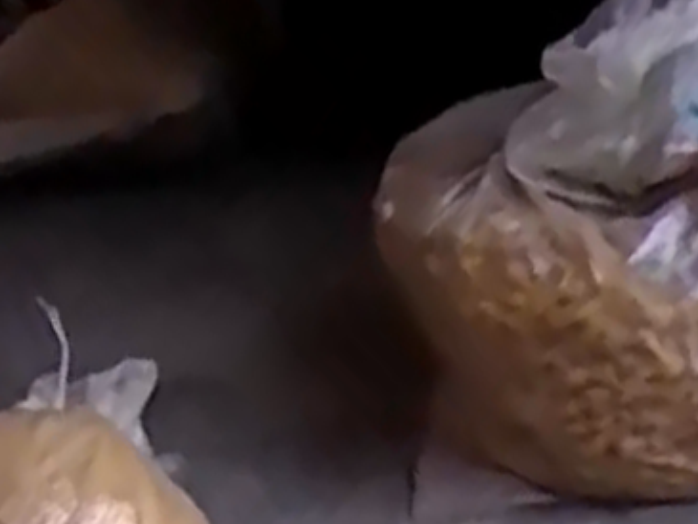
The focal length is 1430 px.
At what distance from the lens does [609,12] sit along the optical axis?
121.9cm

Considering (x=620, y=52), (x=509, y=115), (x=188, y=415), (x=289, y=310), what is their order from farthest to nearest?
(x=289, y=310) → (x=188, y=415) → (x=509, y=115) → (x=620, y=52)

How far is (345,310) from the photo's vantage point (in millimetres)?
1524

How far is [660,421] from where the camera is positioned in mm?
1181

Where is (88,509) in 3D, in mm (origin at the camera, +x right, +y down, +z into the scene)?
(-179, 171, 986)

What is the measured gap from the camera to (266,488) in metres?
1.347

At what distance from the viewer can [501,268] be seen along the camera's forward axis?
116.3cm

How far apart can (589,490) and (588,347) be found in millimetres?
157

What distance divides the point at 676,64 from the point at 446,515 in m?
0.449

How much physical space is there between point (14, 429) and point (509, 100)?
524 millimetres

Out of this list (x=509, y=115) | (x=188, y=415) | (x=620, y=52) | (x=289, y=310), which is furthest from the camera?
(x=289, y=310)

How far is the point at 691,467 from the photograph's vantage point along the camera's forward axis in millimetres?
1186

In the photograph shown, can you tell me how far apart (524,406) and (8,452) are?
0.406 meters

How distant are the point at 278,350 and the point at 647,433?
0.472 metres

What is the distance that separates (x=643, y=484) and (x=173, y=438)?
459mm

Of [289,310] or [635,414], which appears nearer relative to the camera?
[635,414]

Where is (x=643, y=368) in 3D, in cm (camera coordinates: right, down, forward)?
(24.1, 8.7, 115.7)

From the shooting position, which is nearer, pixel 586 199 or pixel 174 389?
pixel 586 199

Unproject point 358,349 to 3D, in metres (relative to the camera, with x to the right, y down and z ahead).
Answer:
(0.010, 0.089, 1.466)

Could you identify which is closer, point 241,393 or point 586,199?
point 586,199

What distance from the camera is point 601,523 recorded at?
1218mm

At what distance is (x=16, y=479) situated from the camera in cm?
100.3

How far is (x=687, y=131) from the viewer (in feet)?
3.922
